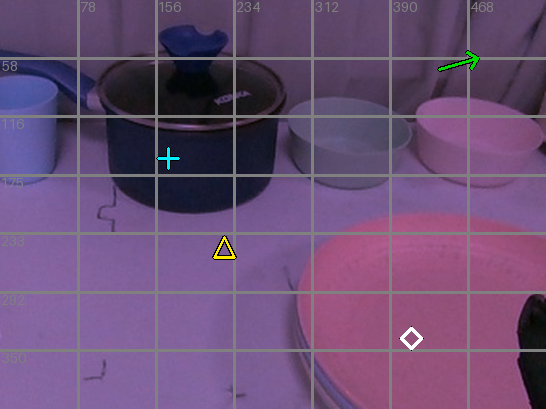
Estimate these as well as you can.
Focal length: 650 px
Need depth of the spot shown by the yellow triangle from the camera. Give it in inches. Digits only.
21.0

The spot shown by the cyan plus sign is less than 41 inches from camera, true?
Yes.

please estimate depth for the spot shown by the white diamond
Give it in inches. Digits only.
17.7

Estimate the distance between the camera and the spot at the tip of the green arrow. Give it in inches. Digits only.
27.6

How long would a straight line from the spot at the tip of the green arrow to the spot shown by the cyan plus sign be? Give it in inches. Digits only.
14.4

